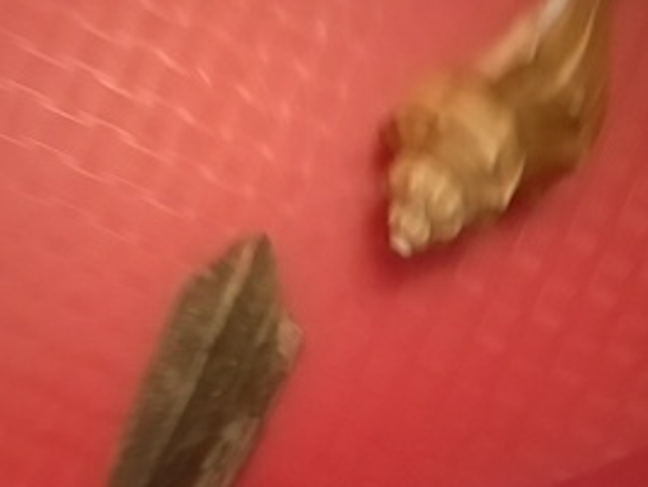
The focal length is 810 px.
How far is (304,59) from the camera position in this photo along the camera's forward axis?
150mm

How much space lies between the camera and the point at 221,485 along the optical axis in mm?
138

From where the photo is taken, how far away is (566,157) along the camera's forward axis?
5.98 inches

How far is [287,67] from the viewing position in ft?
0.489

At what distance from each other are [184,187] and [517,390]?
2.77 inches

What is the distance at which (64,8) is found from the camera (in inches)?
5.64

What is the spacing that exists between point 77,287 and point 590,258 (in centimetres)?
9.3

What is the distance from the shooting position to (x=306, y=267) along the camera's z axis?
146 millimetres

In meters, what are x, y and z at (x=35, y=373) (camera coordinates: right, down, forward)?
(-0.050, 0.022, 0.136)

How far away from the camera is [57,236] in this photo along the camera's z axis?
0.139m

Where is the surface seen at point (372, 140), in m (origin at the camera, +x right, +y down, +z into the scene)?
(0.009, -0.018, 0.150)

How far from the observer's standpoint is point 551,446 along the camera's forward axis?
151 mm

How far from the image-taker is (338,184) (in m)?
0.148

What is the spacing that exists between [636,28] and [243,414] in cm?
10.2

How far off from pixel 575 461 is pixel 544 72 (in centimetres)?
7.0

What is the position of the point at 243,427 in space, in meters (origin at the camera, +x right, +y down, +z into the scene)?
(-0.014, 0.032, 0.139)

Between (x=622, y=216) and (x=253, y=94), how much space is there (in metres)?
0.071

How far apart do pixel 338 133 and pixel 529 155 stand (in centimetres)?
3.3
